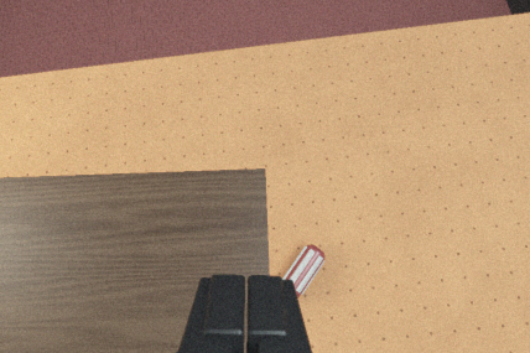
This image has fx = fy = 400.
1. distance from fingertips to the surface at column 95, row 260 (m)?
Roughly 0.317 m
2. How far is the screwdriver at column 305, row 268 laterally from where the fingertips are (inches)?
Right: 1.9 in
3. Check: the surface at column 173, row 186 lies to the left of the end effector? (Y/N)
Y
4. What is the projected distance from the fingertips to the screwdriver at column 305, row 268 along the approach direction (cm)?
Roughly 20.1 cm
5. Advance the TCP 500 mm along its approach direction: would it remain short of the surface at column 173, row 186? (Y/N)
N
